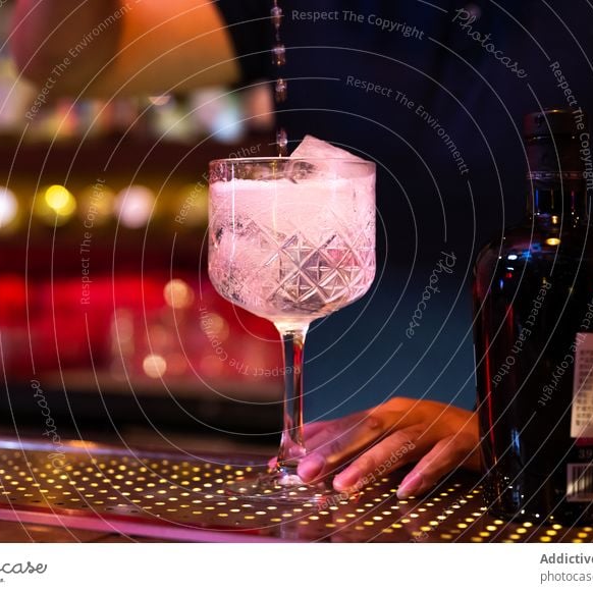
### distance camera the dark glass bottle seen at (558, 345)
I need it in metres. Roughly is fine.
0.83 m

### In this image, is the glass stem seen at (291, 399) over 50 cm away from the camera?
yes

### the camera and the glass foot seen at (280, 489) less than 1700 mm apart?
yes

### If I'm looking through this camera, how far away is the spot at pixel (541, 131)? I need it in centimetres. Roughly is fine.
83 cm

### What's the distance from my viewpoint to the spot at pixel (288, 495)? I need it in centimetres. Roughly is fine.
92 cm

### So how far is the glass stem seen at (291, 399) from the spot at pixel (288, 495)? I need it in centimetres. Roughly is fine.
6 cm

